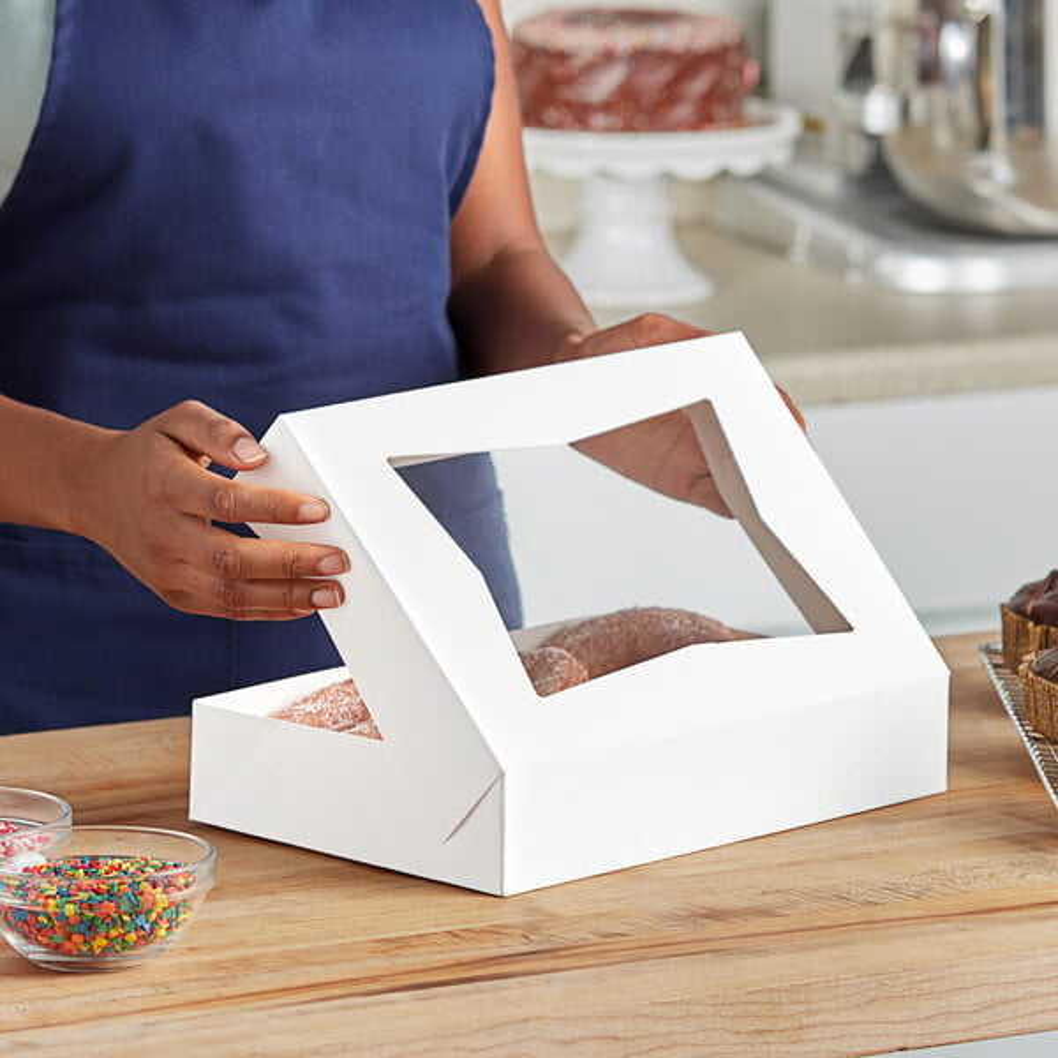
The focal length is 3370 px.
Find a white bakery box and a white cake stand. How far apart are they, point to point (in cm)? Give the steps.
White bakery box: at (593, 736), depth ≈ 170.8 cm
White cake stand: at (644, 198), depth ≈ 333.5 cm
Gap in the image plane ≈ 44.0 cm
Depth gap = 333.5 - 170.8 = 162.7 cm
Straight-line distance = sqrt(gap in the image plane^2 + depth gap^2) = sqrt(44.0^2 + 162.7^2) = 168.5 cm
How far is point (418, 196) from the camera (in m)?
2.23
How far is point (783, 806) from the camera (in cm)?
178.2
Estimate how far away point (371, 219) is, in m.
2.21
